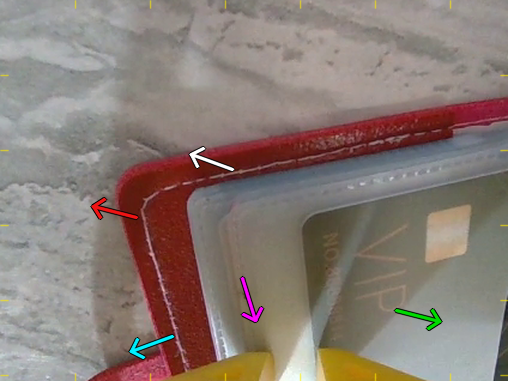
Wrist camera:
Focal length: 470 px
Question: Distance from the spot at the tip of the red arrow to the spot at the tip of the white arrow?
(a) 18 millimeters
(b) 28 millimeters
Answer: a

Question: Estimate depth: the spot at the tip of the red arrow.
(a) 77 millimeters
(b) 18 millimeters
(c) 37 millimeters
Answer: a

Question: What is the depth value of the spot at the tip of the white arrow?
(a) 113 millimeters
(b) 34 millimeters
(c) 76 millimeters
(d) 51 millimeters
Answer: c

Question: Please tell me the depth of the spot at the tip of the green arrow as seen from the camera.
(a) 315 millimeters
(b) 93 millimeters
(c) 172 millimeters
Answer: b

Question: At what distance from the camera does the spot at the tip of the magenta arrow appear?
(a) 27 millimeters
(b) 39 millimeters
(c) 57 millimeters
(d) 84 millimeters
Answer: d

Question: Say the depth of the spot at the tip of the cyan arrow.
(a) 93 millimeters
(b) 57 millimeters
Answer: a

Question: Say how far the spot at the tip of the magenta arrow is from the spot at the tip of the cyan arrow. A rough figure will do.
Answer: 27 millimeters

